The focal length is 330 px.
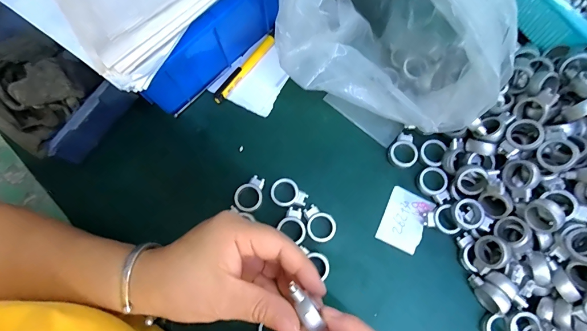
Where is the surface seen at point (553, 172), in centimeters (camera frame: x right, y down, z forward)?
(21.0, 0.5, 26.6)

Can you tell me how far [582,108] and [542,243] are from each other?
0.111m

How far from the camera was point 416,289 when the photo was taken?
290mm

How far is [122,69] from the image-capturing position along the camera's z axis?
23.6 centimetres

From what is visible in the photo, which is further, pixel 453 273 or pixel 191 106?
pixel 191 106

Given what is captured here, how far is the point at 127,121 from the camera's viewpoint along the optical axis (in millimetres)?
329

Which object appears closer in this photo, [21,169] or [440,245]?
[440,245]

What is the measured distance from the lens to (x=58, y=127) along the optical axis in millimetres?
280

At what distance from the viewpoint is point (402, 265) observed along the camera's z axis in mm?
295

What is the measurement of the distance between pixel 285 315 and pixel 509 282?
195 millimetres

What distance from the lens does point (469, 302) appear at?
0.934 ft

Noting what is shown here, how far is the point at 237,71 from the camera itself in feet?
1.088

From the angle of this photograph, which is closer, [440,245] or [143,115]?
[440,245]

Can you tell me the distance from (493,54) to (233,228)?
218mm

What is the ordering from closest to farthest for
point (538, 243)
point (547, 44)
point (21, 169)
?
point (538, 243) → point (547, 44) → point (21, 169)

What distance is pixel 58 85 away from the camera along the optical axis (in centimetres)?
27.5

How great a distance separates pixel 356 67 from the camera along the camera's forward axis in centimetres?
27.3

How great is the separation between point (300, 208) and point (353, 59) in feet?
0.449

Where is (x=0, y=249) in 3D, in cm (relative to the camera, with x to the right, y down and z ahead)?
(-19.4, 5.5, 21.9)

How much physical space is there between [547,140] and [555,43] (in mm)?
105

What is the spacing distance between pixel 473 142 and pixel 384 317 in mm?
173

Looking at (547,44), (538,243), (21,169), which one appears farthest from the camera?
(21,169)

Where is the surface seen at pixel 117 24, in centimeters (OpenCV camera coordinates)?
(-12.9, -10.2, 24.0)
